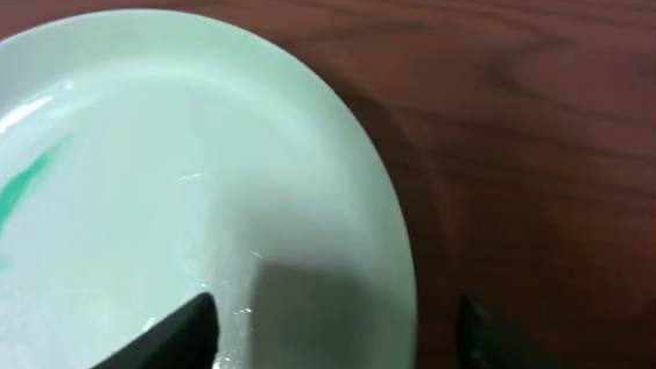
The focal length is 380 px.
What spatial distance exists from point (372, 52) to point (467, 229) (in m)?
0.106

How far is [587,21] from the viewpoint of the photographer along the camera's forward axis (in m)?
0.210

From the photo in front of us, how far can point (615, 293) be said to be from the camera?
14.5 centimetres

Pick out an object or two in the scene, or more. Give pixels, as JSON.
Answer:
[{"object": "back plate", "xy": [195, 154]}]

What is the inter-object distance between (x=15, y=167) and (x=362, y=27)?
0.174m

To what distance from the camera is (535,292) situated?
0.145 meters

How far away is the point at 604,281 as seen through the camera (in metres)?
0.147

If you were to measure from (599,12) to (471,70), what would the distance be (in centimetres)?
9.1

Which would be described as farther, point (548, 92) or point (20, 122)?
point (548, 92)

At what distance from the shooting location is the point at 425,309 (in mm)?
143

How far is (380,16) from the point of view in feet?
0.703

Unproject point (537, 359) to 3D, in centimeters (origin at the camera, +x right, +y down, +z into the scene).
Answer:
(3.6, 3.0, 6.3)

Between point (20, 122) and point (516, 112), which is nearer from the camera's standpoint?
point (20, 122)

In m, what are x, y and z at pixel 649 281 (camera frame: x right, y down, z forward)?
(0.127, 0.038, 0.146)

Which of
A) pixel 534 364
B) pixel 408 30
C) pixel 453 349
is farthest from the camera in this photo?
pixel 408 30

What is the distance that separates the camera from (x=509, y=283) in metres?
0.147

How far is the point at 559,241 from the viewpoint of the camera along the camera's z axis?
154mm

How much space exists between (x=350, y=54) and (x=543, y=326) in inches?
6.07
